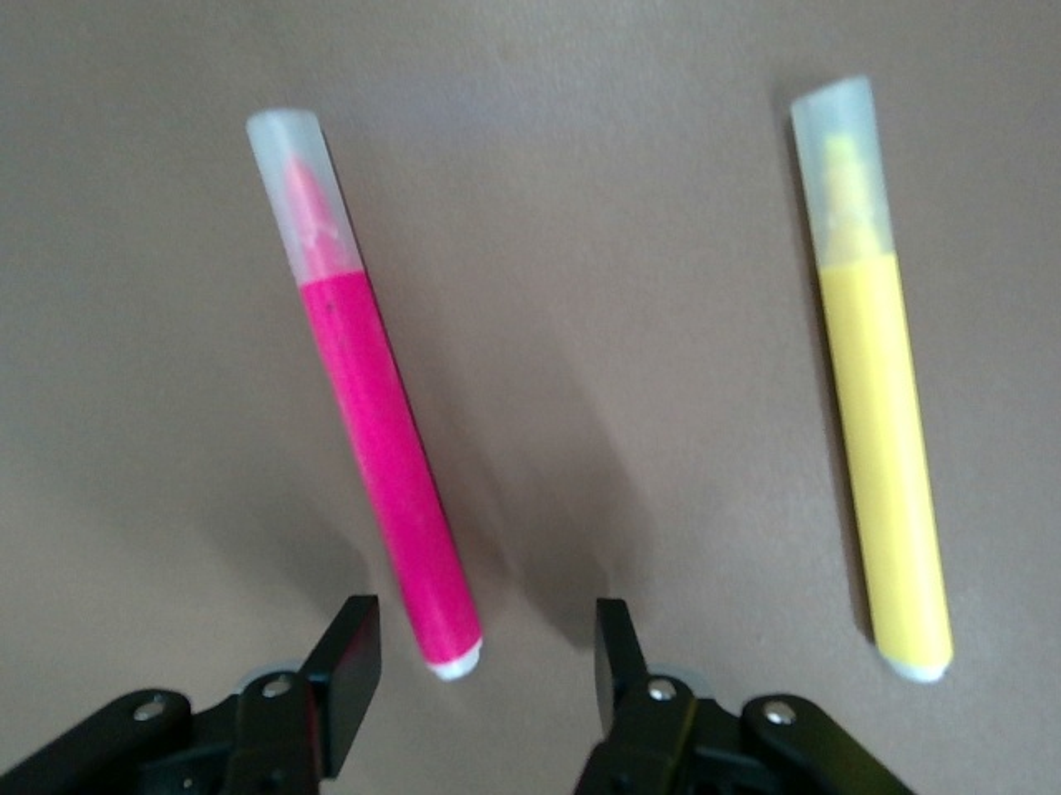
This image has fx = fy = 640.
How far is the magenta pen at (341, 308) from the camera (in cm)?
14.5
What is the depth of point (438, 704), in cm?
16.8
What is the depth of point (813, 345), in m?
0.147
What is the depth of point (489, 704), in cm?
16.7
